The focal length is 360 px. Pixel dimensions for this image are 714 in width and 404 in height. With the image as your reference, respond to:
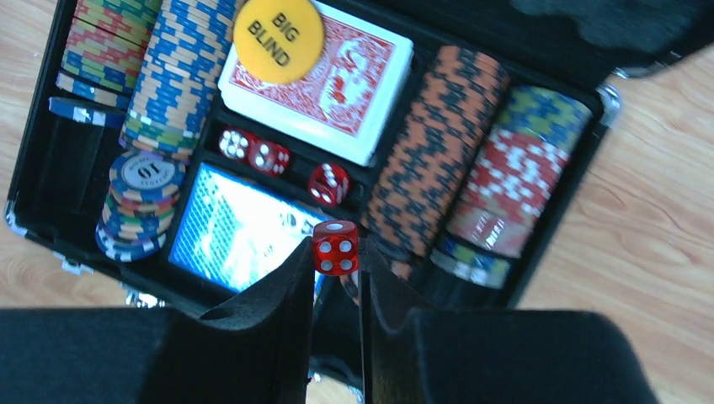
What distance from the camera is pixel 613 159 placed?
0.214 m

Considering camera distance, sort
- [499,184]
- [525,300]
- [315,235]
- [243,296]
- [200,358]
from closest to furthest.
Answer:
[200,358], [243,296], [315,235], [499,184], [525,300]

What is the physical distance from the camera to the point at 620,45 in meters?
0.162

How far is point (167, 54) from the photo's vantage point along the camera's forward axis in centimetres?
18.3

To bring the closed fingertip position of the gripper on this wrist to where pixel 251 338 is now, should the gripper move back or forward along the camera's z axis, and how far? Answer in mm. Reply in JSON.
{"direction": "back", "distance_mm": 102}

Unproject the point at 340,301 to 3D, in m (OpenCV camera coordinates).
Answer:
(-0.008, 0.061, 0.218)

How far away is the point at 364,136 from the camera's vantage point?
19.6 centimetres

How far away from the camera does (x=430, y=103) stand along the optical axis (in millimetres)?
178

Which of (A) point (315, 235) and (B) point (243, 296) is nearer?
(B) point (243, 296)

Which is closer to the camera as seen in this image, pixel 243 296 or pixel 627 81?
pixel 243 296

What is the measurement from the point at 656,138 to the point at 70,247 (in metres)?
0.348

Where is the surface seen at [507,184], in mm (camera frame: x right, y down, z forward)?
(75, -8, 176)

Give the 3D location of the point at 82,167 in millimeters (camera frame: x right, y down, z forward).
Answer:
(-178, -22, 236)

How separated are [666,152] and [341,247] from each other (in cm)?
20.8

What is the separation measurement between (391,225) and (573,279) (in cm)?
13.1

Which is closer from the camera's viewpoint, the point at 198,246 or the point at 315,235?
the point at 315,235

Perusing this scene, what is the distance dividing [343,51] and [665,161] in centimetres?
19.8

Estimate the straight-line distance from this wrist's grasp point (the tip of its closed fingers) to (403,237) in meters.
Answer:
0.047

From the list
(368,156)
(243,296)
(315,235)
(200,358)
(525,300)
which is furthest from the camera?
(525,300)

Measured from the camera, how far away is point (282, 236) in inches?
8.21

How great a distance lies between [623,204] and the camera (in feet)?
0.711

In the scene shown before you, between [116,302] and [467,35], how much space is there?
0.285 metres

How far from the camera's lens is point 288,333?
0.071m

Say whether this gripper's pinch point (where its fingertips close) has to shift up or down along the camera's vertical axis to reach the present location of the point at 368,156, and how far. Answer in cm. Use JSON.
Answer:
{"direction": "up", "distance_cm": 4.3}

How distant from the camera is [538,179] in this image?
174 mm

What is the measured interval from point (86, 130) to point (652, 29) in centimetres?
30.8

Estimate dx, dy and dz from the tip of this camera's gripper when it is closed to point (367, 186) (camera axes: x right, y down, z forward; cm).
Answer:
(1.4, -2.7, 5.5)
